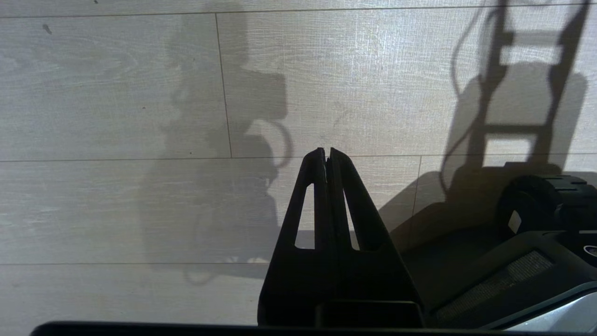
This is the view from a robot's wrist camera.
**How far from the camera would you say point x=195, y=71 is (centimetres)? Number only.**
40.8

**distance point x=493, y=303 and point x=563, y=17
Answer in centimetres. Number only.**
36.1

**What's the range from the camera to point x=198, y=143 (centimetres)? Number only.**
44.8

